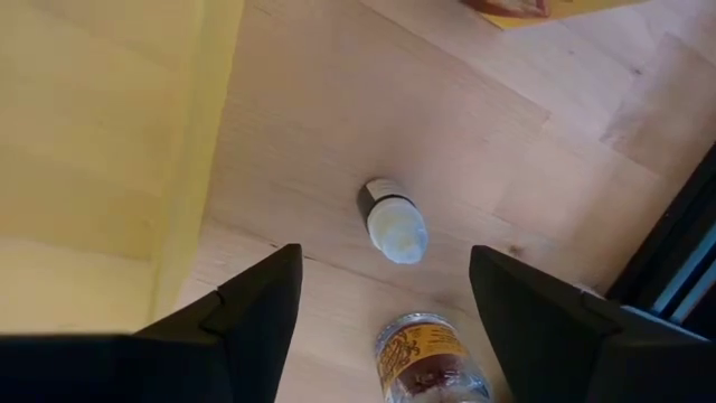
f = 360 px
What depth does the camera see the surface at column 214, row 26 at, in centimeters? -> Along the camera's viewing axis, the surface at column 214, row 26 is 12 centimeters out.
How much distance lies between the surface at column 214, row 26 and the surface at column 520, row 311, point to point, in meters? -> Going straight from the surface at column 214, row 26 to the surface at column 520, row 311 covers 0.12 meters.
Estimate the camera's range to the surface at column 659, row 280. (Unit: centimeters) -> The surface at column 659, row 280 appears at a camera distance of 16 centimeters.
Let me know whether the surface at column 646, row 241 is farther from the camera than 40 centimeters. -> Nope
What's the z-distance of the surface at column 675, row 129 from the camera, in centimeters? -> From where the picture was taken, the surface at column 675, row 129 is about 16 centimeters away.
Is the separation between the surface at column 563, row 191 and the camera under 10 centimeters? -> Nope
